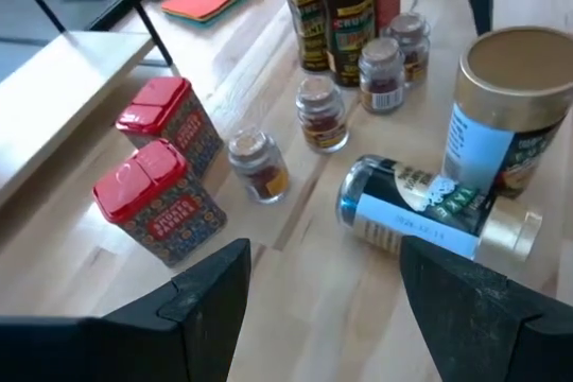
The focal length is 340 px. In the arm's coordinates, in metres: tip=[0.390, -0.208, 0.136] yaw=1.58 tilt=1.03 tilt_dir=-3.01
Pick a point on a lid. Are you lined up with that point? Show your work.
Lid: at (154, 169)
Spot straight below the gripper: (351, 357)
Gap right in the image ~ -0.118 m
Gap up in the image ~ 0.107 m
Image right, in the arm's axes = (cos(yaw), sin(yaw)) = (cos(1.58), sin(1.58)) = (-0.009, 1.000)
Image up, in the arm's axes = (-sin(yaw), cos(yaw)) = (-1.000, -0.009)
Move = gap right * image right + gap up * image up = -0.118 * (-0.009, 1.000) + 0.107 * (-1.000, -0.009) = (-0.106, -0.119) m
New position = tip + move = (0.390, -0.208) + (-0.106, -0.119) = (0.284, -0.327) m
Length of the move = sqrt((-0.106)**2 + (-0.119)**2) = 0.159 m
Lined up (within 0.02 m)? 0.159 >= 0.02, so no
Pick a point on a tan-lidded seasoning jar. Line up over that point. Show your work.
Tan-lidded seasoning jar: at (524, 72)
Spot straight below the gripper: (351, 357)
Gap right in the image ~ 0.107 m
Gap up in the image ~ 0.104 m
Image right, in the arm's axes = (cos(yaw), sin(yaw)) = (cos(1.58), sin(1.58)) = (-0.009, 1.000)
Image up, in the arm's axes = (-sin(yaw), cos(yaw)) = (-1.000, -0.009)
Move = gap right * image right + gap up * image up = 0.107 * (-0.009, 1.000) + 0.104 * (-1.000, -0.009) = (-0.105, 0.106) m
New position = tip + move = (0.390, -0.208) + (-0.105, 0.106) = (0.285, -0.102) m
Length of the move = sqrt((-0.105)**2 + 0.106**2) = 0.149 m
Lined up before moving (within 0.02 m)? 0.149 >= 0.02, so no
